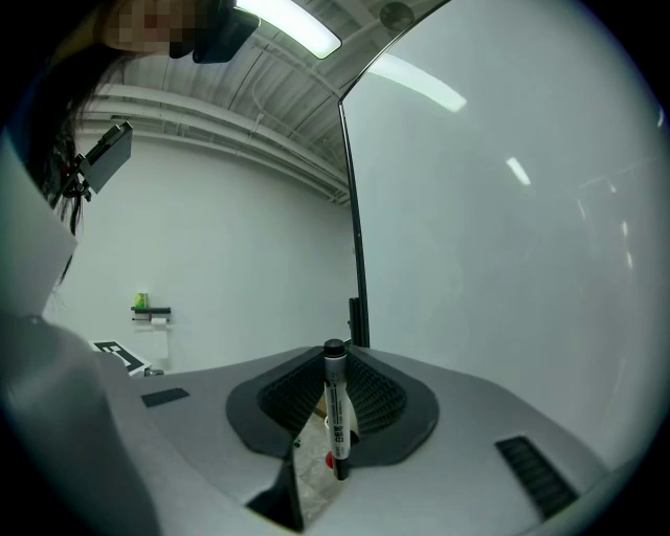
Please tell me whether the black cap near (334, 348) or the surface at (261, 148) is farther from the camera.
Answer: surface at (261, 148)
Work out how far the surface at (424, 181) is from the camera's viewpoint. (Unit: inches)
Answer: 6.7
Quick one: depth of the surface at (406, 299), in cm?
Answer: 19.8
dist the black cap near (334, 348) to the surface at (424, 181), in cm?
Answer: 21.2
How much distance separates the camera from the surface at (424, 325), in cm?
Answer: 17.4
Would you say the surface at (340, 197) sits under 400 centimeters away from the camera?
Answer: Yes.
